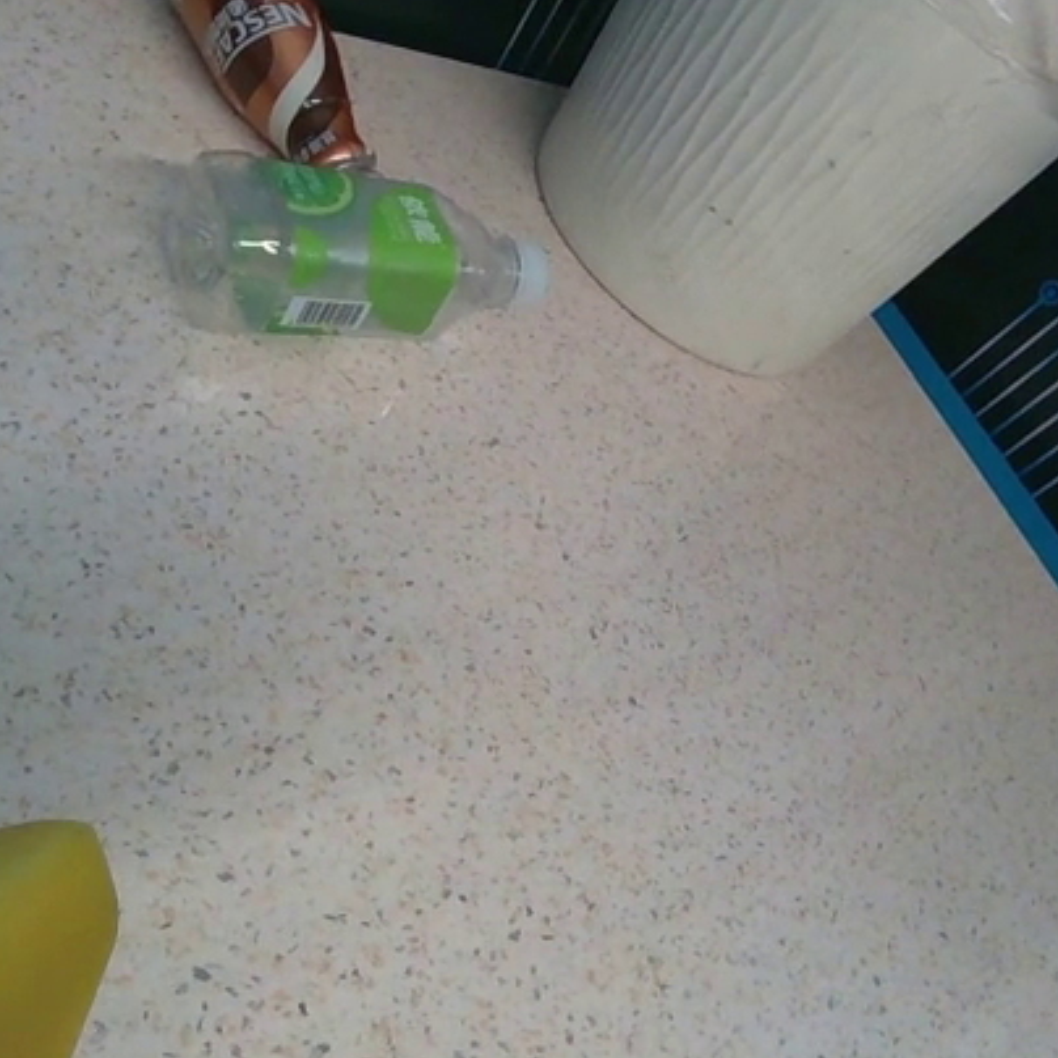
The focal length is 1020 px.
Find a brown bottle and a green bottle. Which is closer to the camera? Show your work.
Brown bottle: at (255, 24), depth ~ 44.4 cm
Green bottle: at (344, 255), depth ~ 38.6 cm
Depths: 38.6 < 44.4
Closer: green bottle
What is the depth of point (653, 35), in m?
0.504
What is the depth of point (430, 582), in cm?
38.6
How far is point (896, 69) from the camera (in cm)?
43.9
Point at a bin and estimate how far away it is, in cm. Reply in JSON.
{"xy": [810, 171], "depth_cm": 48.0}
